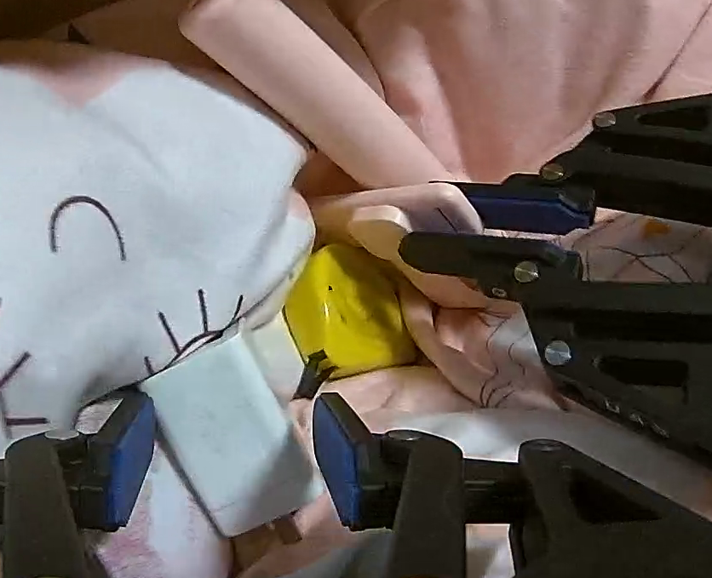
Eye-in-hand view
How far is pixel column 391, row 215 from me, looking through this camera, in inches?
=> 8.5 in
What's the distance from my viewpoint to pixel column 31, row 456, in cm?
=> 8.9 cm
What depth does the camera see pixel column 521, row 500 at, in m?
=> 0.091 m
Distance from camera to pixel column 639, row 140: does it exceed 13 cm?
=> Yes
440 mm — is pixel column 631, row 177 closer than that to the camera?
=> Yes
